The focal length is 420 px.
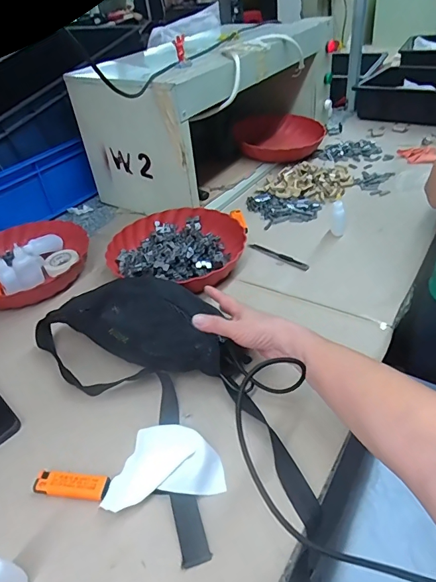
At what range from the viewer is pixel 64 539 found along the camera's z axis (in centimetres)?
41.2

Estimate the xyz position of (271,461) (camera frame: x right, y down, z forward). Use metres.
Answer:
(0.058, 0.184, 0.449)

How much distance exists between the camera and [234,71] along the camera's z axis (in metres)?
0.81

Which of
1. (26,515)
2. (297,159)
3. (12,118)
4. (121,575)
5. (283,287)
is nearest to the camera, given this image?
(121,575)

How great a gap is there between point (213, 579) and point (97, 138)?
0.82 meters

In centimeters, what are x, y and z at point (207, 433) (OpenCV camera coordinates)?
(-1.3, 16.6, 48.5)

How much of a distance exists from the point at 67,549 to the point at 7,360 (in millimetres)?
301

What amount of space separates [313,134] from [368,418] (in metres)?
0.93

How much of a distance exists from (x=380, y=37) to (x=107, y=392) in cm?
245.5

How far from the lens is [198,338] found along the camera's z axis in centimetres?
52.4

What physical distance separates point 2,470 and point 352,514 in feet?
1.65

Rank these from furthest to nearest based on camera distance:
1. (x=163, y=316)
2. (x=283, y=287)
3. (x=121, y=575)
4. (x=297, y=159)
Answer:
(x=297, y=159) → (x=283, y=287) → (x=163, y=316) → (x=121, y=575)

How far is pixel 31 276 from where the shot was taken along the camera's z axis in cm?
74.1

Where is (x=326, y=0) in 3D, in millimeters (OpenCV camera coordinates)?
(563, -1510, 2157)

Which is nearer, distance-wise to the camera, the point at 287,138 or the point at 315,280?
the point at 315,280

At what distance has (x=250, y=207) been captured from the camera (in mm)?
911

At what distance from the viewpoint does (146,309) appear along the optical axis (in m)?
0.54

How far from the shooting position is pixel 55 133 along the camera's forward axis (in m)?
0.93

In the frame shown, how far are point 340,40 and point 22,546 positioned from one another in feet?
8.01

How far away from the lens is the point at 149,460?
46.1 centimetres

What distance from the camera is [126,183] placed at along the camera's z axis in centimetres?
91.6

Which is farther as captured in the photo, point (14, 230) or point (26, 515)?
point (14, 230)

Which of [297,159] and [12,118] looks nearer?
[12,118]
